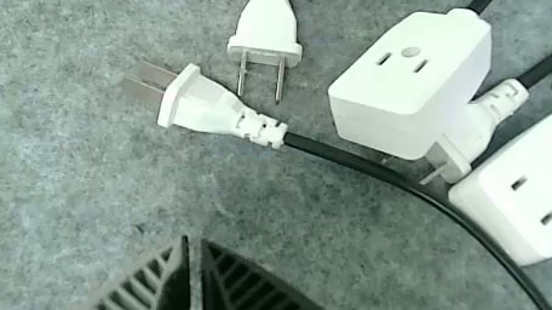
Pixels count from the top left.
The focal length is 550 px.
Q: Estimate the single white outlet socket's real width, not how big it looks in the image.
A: Roughly 2.7 cm.
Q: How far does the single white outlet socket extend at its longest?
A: Roughly 4.0 cm.
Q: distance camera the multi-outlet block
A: Roughly 13.3 cm.
